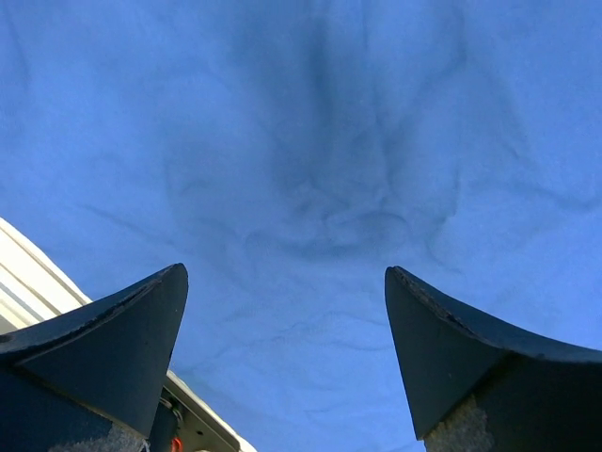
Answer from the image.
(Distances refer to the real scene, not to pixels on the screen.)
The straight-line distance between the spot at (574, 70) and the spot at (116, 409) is 9.5 inches.
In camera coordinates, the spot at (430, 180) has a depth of 8.6 inches.
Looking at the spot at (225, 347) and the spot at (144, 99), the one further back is the spot at (225, 347).
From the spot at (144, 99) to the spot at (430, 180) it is 6.8 inches.
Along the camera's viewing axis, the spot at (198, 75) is 8.0 inches out.
